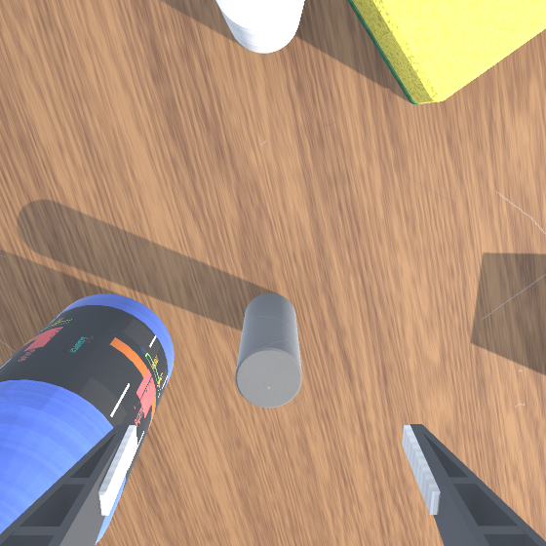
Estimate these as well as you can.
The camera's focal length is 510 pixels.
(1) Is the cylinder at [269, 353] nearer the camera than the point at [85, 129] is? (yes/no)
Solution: yes
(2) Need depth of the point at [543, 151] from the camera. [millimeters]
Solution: 215
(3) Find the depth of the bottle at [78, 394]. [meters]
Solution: 0.158
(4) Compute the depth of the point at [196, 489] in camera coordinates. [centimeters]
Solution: 26.3
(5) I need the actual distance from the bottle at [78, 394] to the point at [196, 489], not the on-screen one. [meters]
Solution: 0.131
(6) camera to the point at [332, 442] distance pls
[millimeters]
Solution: 255
